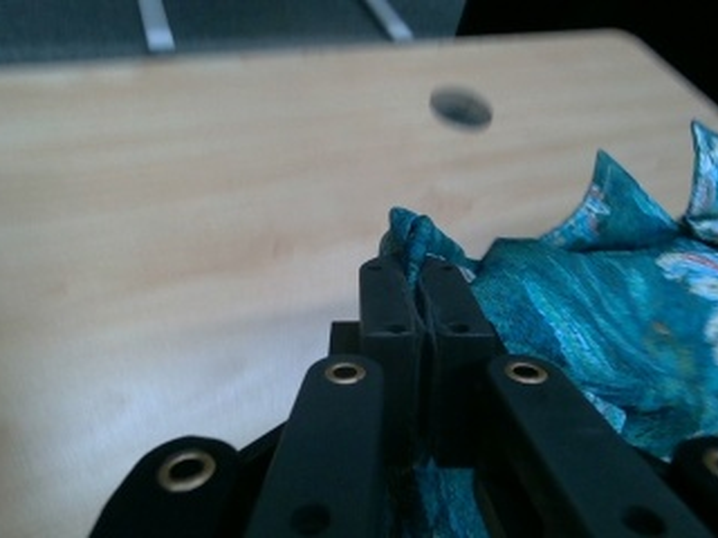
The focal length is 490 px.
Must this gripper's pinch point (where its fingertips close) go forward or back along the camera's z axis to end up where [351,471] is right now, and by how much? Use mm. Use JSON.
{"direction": "back", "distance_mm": 61}

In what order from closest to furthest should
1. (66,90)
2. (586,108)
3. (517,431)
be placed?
(517,431)
(66,90)
(586,108)

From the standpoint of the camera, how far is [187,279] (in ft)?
0.791

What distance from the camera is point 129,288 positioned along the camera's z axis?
233mm

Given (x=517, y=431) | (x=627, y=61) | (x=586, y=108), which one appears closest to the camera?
(x=517, y=431)

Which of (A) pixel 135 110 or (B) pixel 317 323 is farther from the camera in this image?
(A) pixel 135 110

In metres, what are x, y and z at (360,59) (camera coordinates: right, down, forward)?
(0.001, -0.164, 0.380)

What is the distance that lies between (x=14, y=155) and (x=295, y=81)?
181mm

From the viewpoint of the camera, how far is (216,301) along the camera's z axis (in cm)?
23.7

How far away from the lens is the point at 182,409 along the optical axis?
20.5cm

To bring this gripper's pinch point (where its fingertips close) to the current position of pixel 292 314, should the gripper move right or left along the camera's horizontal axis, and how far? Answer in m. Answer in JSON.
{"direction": "left", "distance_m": 0.042}

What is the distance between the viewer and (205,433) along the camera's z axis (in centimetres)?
20.1

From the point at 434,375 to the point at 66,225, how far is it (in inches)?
9.32

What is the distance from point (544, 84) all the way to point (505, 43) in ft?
0.198

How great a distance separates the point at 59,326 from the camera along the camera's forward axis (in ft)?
0.707

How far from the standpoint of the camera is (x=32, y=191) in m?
0.254

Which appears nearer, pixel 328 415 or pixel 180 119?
pixel 328 415

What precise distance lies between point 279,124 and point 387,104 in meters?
0.084

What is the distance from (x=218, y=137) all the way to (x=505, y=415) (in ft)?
0.916

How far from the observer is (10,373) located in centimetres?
20.0

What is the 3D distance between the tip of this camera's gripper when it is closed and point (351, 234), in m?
0.166

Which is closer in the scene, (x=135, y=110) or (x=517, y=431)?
(x=517, y=431)

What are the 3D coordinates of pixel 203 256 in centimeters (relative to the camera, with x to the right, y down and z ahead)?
(-8.0, -0.6, 25.0)

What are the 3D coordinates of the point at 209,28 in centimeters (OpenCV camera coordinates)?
(-44.0, -71.1, 142.8)

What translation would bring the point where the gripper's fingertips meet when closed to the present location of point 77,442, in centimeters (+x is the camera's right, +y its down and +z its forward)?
(-12.0, 6.1, 7.7)

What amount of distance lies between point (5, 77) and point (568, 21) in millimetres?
1275

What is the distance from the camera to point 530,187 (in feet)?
1.076
